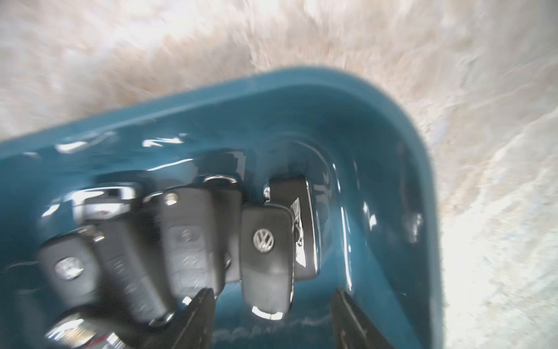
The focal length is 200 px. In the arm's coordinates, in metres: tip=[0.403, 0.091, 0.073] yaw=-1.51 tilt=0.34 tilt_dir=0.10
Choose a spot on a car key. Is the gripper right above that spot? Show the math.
Car key: pixel (266, 257)
Where the gripper would land: (273, 268)
Error right in the image ~ -0.005 m
Error up in the image ~ 0.006 m
Image right, in the arm's axes = (cos(yaw), sin(yaw)) = (cos(-1.51), sin(-1.51)) = (0.061, -0.998)
Image up, in the arm's axes = (-sin(yaw), cos(yaw)) = (0.998, 0.061)
Move = error right * image right + error up * image up = -0.005 * (0.061, -0.998) + 0.006 * (0.998, 0.061) = (0.006, 0.005) m
New position = tip + move = (0.403, 0.091) + (0.006, 0.005) = (0.409, 0.096) m
Length of the move = sqrt(0.006**2 + 0.005**2) = 0.008 m
Lined up (within 0.02 m)? 0.008 < 0.02, so yes
